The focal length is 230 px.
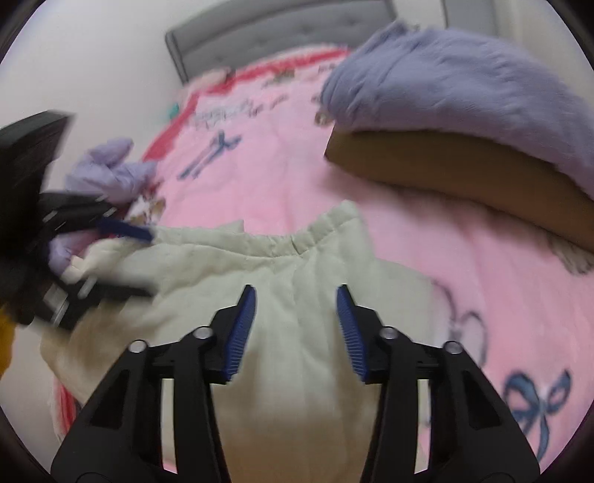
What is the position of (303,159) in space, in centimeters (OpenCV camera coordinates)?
(1.4, -13.2, 38.2)

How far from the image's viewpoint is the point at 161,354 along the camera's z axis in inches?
2.62

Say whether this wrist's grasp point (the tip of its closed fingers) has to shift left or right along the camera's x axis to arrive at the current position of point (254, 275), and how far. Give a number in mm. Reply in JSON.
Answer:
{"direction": "left", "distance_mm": 38}

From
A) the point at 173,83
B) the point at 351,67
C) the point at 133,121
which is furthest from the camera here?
the point at 173,83

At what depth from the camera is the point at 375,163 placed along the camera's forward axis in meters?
0.255

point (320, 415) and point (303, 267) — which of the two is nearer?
point (320, 415)

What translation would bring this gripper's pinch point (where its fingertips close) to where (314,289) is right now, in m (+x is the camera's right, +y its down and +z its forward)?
(0.013, 0.003, 0.037)

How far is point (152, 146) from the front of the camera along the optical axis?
2.413ft

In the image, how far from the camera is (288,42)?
3.437 ft

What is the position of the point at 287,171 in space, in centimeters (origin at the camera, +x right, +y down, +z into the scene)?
(-1.5, -10.6, 37.4)

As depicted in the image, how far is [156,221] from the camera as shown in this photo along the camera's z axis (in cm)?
40.6

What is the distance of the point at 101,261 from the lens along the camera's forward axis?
5.51 inches

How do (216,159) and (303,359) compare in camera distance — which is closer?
(303,359)

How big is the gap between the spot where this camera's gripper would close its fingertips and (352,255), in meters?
0.060

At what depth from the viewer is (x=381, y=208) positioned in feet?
0.886

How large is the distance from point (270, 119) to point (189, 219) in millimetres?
347

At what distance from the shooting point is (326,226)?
188mm

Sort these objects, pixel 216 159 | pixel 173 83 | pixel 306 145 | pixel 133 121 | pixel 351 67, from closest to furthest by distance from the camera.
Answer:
pixel 351 67 → pixel 306 145 → pixel 216 159 → pixel 133 121 → pixel 173 83

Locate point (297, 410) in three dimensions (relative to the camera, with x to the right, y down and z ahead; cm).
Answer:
(0.1, 11.3, 11.6)

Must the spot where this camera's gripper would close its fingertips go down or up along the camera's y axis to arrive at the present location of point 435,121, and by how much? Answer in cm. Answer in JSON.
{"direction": "up", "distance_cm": 14.5}

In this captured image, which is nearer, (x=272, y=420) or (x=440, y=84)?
(x=272, y=420)

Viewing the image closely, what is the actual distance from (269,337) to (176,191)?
1.362ft

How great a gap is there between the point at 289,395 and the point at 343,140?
272 mm

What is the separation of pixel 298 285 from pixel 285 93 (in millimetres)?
719

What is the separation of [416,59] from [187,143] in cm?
66.7

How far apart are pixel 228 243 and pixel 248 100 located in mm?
745

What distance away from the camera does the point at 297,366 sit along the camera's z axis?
0.138 m
